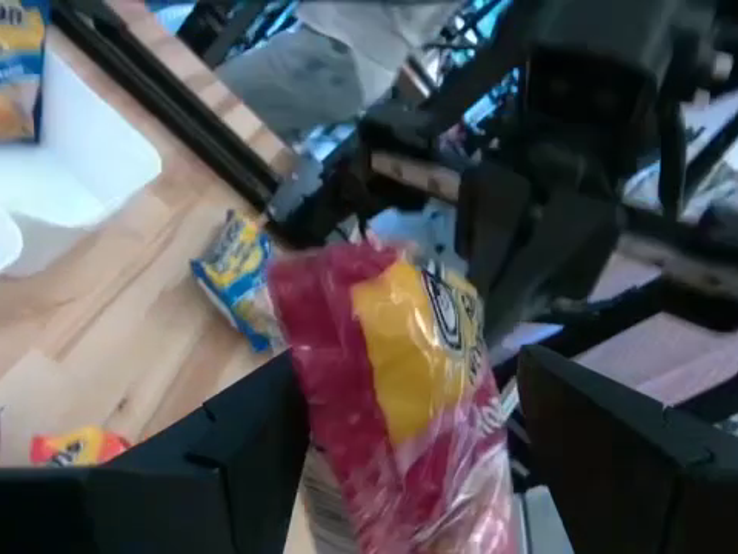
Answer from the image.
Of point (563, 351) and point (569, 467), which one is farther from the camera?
point (563, 351)
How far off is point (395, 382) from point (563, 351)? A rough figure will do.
0.65 m
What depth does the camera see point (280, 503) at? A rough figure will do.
0.08 m
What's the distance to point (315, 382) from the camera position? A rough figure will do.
0.09 m
